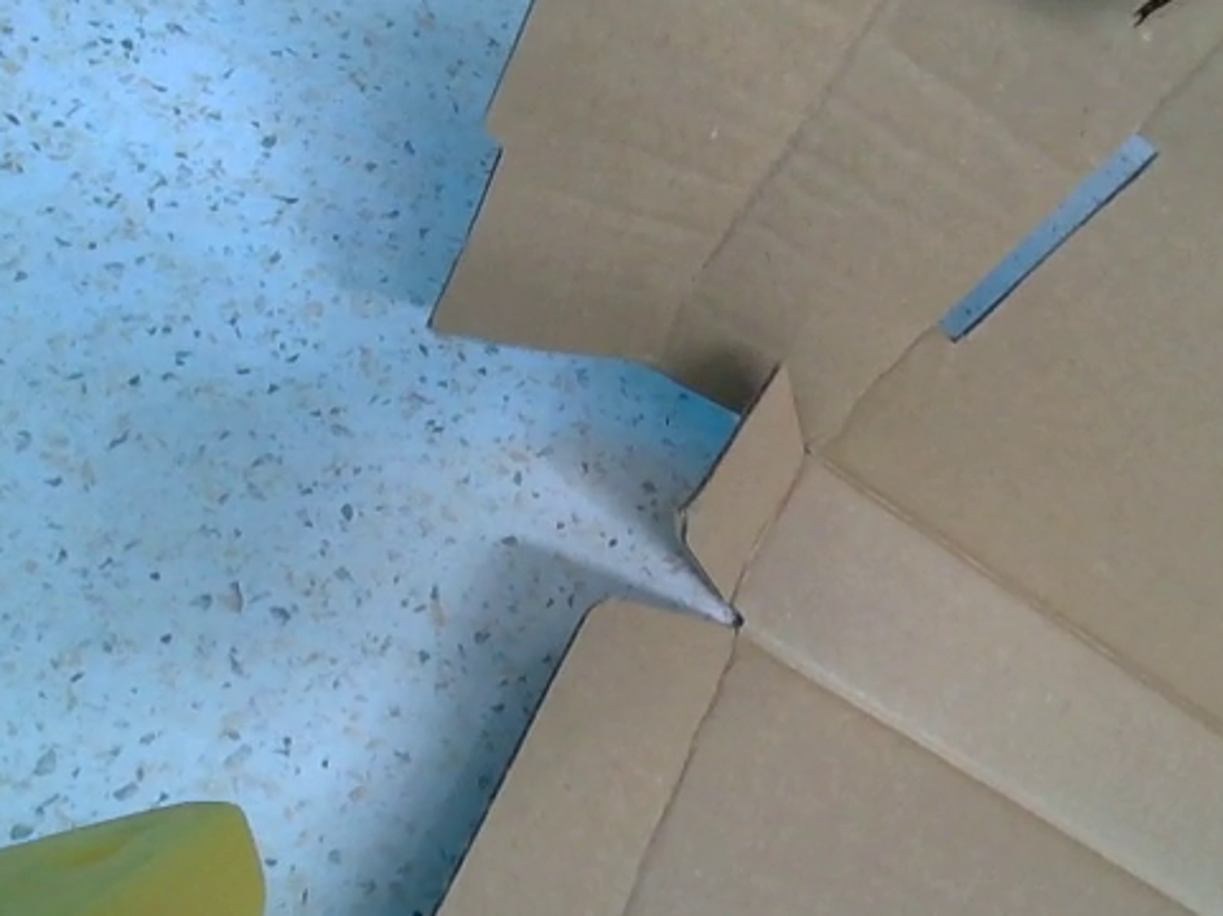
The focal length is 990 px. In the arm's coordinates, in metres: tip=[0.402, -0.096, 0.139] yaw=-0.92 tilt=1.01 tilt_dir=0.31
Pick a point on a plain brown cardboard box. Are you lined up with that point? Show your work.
Plain brown cardboard box: pixel (1127, 571)
Going straight down, the gripper lands at: (442, 912)
Error right in the picture: about 0.163 m
Error up in the picture: about 0.089 m
Picture right, in the arm's axes = (cos(yaw), sin(yaw)) = (cos(-0.92), sin(-0.92)) = (0.606, -0.796)
Picture up, in the arm's axes = (-sin(yaw), cos(yaw)) = (0.796, 0.606)
Move = error right * picture right + error up * picture up = 0.163 * (0.606, -0.796) + 0.089 * (0.796, 0.606) = (0.170, -0.076) m
New position = tip + move = (0.402, -0.096) + (0.170, -0.076) = (0.572, -0.172) m
Distance to move = sqrt(0.170^2 + (-0.076)^2) = 0.186 m
Lined up (within 0.02 m)? 0.186 >= 0.02, so no
